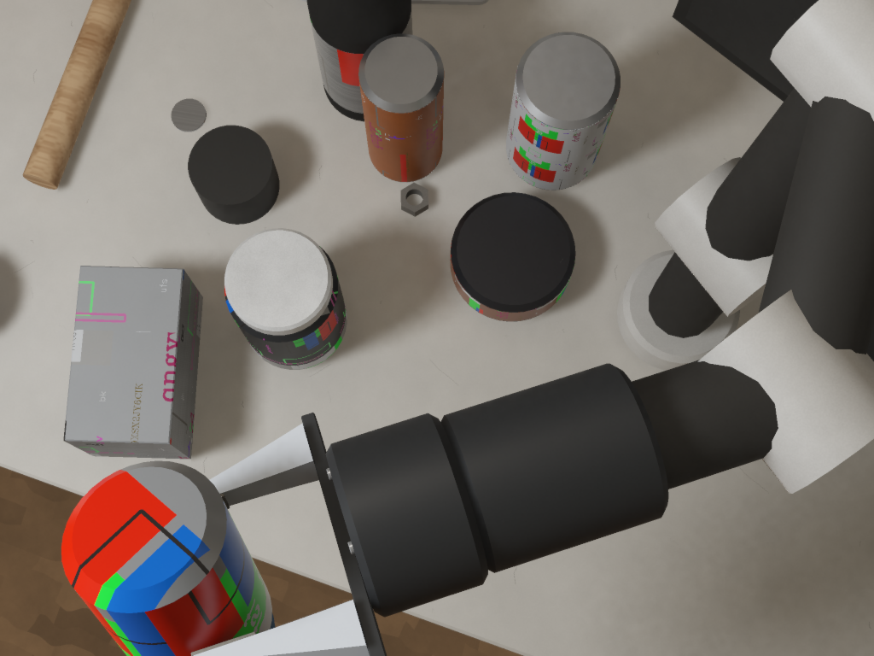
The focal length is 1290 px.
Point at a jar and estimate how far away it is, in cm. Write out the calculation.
Pixel: (163, 562)
Opposite edges: (112, 473), (199, 648)
Size in the image = √((199 - 112)² + (648 - 473)²) = 195 px
Actual size ≈ 7.4 cm
Distance from the camera = focal length × actual size / size in the image = 1290 × 7.4 / 195 = 49.0 cm
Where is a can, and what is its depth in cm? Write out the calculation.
Pixel: (403, 106)
Opposite edges: (363, 108), (443, 108)
Size in the image = 443 - 363 = 80 px
Actual size ≈ 5.1 cm
Distance from the camera = focal length × actual size / size in the image = 1290 × 5.1 / 80 = 82.2 cm
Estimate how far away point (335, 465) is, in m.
0.495
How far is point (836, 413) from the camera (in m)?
0.501
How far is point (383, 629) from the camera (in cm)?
172.0
